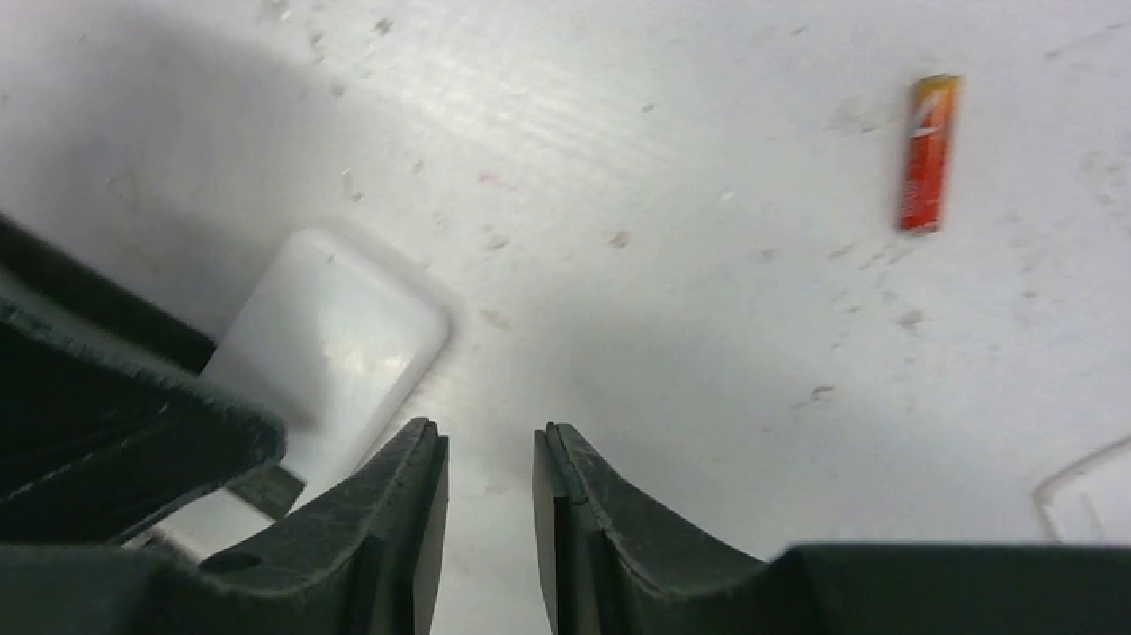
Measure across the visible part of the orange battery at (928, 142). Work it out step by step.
True size ~ 4.3 cm
Opposite edges: (915, 232), (939, 76)
Apparent size = sqrt((939 - 915)**2 + (232 - 76)**2) = 158 px
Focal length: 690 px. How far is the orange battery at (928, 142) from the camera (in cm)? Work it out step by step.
Depth = focal length * true size / apparent size = 690 * 4.3 / 158 = 18.8 cm
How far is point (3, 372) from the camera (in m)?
0.127
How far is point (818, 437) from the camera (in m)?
0.212
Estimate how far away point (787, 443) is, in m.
0.213
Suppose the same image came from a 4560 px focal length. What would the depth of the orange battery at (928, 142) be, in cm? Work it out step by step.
Depth = focal length * true size / apparent size = 4560 * 4.3 / 158 = 124.1 cm
